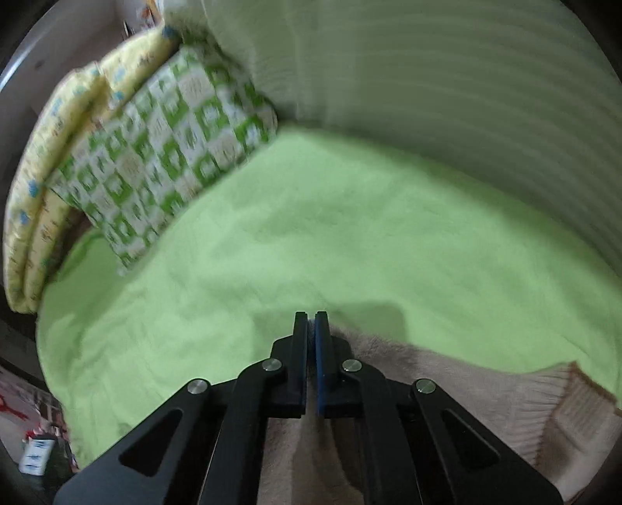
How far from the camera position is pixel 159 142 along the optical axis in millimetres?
217

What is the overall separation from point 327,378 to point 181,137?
27.3 centimetres

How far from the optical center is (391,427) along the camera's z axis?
5.1cm

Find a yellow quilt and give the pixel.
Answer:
(46, 155)

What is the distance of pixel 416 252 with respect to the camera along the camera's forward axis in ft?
0.460

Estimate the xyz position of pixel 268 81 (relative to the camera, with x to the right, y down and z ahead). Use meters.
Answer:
(-0.044, -0.192, 0.205)

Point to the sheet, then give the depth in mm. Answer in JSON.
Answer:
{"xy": [311, 232], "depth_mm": 181}

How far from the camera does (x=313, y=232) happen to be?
18.0 cm

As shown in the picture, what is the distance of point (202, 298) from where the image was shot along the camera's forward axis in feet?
0.685

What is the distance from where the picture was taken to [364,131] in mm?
179

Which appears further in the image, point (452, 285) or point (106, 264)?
point (106, 264)

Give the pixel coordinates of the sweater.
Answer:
(446, 388)

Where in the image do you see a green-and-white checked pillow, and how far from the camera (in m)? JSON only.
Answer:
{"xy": [163, 155], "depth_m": 0.225}

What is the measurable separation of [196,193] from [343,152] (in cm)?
16.8

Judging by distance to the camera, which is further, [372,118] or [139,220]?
[139,220]

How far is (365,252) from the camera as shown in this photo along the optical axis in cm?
15.7

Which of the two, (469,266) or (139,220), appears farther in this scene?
(139,220)

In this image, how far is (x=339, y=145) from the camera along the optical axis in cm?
19.6

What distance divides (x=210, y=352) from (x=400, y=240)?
17.1 cm

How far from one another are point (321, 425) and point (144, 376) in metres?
0.218

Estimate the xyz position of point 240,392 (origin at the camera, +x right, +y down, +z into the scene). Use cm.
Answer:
(-2.2, 4.2, 6.5)
